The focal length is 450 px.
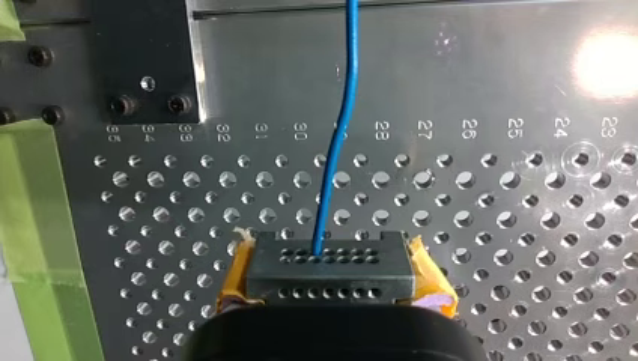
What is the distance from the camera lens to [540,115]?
205 millimetres

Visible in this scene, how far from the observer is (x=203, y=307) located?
0.870 feet

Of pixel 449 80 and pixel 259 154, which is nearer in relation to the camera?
pixel 449 80

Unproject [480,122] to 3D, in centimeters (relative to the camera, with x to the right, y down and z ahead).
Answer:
(7.4, -3.3, 21.0)

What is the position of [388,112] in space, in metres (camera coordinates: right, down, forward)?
(0.032, -0.038, 0.214)

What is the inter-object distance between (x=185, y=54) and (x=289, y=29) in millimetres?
51

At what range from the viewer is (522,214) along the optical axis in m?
0.220

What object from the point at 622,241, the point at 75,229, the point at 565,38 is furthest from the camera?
the point at 75,229

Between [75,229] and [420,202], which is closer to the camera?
[420,202]

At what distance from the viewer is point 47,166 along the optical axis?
0.250m

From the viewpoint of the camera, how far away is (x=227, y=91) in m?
0.222

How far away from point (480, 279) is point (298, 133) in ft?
0.394

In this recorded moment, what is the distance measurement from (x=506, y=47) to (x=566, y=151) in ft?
0.182

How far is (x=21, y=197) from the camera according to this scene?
0.258 metres

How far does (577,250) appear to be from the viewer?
222 millimetres

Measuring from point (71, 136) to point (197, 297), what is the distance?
111 mm

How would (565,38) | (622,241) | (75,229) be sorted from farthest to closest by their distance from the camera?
1. (75,229)
2. (622,241)
3. (565,38)

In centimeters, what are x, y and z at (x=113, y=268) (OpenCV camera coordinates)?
(-12.1, 4.4, 26.5)

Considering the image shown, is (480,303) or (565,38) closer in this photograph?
(565,38)

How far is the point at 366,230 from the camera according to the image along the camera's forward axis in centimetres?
23.6

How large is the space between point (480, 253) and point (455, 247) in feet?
0.042

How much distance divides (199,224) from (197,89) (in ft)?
0.241

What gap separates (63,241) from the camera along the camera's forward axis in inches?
10.40
